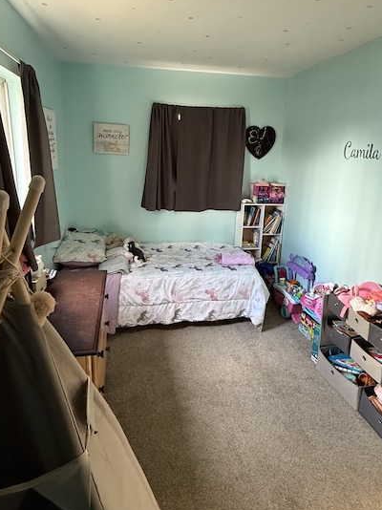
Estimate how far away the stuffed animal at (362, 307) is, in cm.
213.7
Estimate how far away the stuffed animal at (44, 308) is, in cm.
88.0
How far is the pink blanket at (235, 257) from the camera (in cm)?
332.4
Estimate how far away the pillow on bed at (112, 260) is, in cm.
294.7
